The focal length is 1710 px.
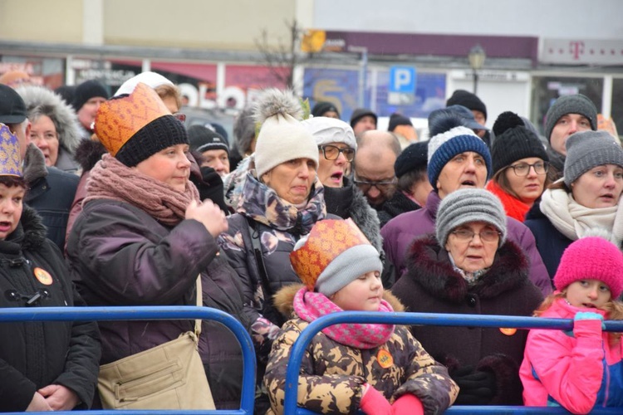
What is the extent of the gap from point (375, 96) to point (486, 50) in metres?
3.46

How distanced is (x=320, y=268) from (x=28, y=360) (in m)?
1.41

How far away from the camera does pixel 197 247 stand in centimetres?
680

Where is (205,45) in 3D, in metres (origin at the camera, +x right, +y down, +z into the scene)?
(-3.13, -4.80, 50.53)

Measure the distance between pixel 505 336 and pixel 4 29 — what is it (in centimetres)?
4303

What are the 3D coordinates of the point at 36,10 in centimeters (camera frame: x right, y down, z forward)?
(-804, -578, 5004)

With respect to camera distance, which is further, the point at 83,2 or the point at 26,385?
the point at 83,2

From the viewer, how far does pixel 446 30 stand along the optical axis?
49120 millimetres

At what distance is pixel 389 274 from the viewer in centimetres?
967

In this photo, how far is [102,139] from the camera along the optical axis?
767 cm

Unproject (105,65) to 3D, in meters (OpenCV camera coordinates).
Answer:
(-6.02, -4.15, 50.01)

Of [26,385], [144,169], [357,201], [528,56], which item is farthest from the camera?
[528,56]

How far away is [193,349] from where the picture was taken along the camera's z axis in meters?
6.95

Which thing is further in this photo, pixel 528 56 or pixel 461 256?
pixel 528 56

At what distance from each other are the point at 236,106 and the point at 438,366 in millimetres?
42706

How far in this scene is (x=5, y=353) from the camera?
6410 millimetres

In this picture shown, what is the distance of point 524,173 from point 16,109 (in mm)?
3626

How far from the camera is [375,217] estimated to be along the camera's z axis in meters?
9.61

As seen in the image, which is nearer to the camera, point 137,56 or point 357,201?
point 357,201

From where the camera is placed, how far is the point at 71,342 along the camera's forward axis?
691cm

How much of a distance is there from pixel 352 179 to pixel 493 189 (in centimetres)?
135

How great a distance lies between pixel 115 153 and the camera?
7.63 metres

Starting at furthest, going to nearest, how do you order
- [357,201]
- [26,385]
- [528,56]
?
[528,56] > [357,201] > [26,385]
